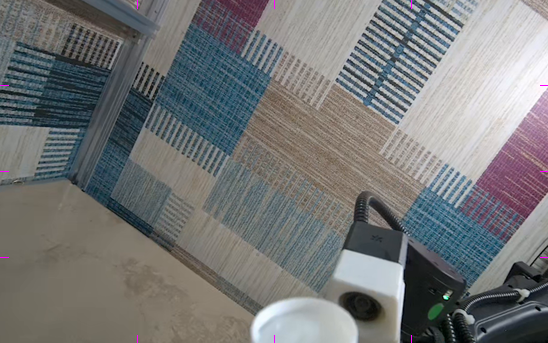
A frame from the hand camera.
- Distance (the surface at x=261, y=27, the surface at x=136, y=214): 51.7 cm
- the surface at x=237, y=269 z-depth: 74.2 cm
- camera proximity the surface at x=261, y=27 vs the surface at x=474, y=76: the surface at x=474, y=76
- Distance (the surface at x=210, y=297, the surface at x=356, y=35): 59.5 cm
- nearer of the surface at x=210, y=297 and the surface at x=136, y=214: the surface at x=210, y=297
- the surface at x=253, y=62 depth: 67.8 cm
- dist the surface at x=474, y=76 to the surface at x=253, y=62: 45.4 cm
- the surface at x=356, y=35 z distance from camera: 62.0 cm
